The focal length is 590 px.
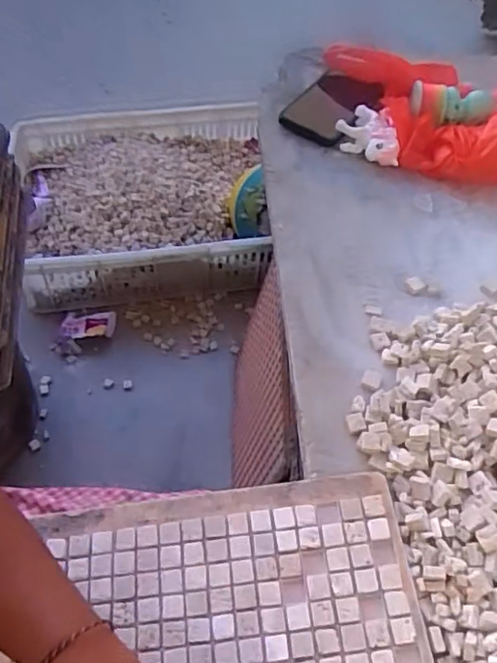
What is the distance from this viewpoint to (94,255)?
39.94 inches

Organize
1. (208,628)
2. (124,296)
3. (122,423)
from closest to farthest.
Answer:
1. (208,628)
2. (122,423)
3. (124,296)

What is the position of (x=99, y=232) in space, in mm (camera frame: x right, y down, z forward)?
(-269, -179, 1068)

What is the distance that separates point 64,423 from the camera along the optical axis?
99.1cm

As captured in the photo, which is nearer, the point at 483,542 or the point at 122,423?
the point at 483,542

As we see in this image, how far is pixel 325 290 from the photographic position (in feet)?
1.930

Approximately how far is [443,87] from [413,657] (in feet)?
1.959

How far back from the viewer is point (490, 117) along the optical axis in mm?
674

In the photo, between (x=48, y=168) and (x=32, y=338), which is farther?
(x=48, y=168)

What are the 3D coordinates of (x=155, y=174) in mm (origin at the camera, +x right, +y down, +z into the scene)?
(-175, -294, 1112)

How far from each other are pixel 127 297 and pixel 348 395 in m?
0.697

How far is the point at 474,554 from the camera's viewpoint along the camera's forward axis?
42.2 cm

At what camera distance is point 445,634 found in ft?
1.333

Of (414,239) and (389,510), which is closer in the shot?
(389,510)

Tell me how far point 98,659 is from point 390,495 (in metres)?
0.251

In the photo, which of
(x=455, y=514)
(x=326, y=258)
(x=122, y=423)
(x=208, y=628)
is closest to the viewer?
(x=208, y=628)

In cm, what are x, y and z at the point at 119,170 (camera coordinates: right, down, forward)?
(-24.2, -30.3, 111.4)

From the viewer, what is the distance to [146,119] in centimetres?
118.3

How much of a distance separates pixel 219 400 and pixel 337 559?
63.4 cm

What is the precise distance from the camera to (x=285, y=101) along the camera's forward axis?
72.1 cm

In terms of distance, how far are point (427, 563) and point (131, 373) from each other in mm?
723

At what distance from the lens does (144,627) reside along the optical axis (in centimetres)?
40.9

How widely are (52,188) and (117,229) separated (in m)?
0.179
